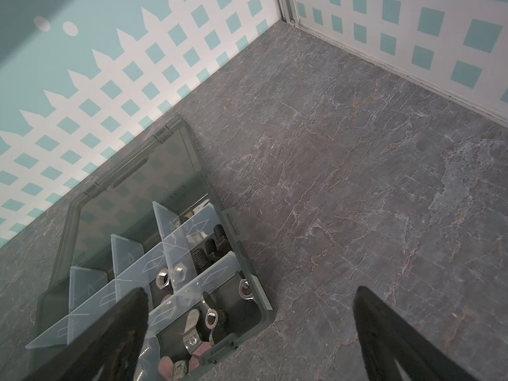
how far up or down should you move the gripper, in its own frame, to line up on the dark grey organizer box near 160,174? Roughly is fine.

Down 9 cm.

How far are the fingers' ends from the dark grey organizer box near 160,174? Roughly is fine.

Roughly 37 cm.

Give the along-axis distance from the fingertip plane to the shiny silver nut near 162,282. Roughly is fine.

Roughly 14 cm.

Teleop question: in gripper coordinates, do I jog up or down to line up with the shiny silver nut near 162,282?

Down.

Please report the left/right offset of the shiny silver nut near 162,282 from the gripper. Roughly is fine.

Left 12 cm.

